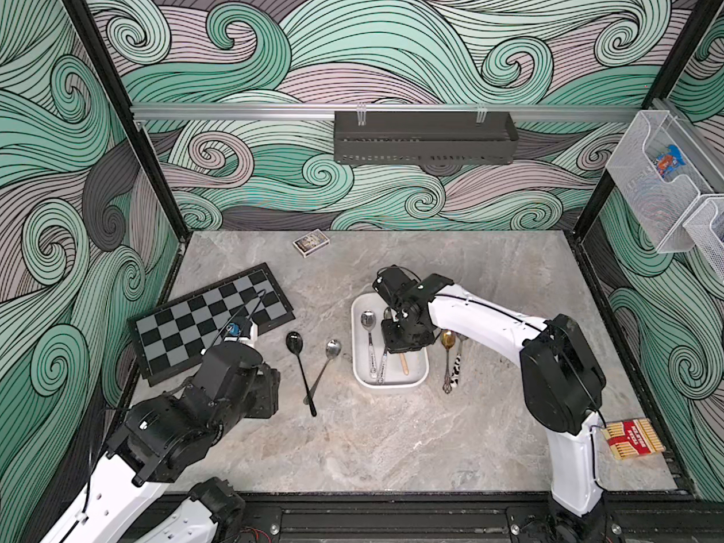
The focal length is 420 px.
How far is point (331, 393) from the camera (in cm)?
92.1
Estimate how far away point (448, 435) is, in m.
0.86
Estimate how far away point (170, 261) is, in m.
1.23
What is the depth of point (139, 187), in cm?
105.9
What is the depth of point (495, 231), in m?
1.27
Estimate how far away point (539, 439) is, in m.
0.86
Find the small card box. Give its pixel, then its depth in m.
(309, 243), 1.191 m
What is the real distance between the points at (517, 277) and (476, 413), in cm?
41.9
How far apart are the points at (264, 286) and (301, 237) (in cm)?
21.5
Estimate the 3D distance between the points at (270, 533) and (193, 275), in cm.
67.2
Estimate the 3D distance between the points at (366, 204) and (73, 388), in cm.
81.5
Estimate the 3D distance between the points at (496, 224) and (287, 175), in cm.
63.2
